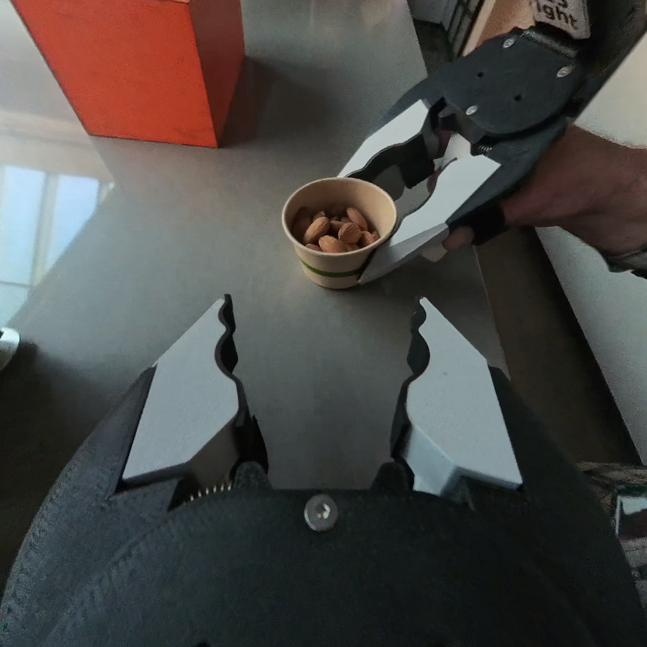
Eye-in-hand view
From the viewpoint of this photo, the point at (272, 388) is 6.7 inches away.
The point at (300, 1) lies at roughly 22.5 inches from the camera.
Between the point at (414, 90) and the point at (616, 500), the distance is 11.5 inches.
In the depth comparison of the point at (414, 90) and the point at (208, 25), the closer one is the point at (414, 90).
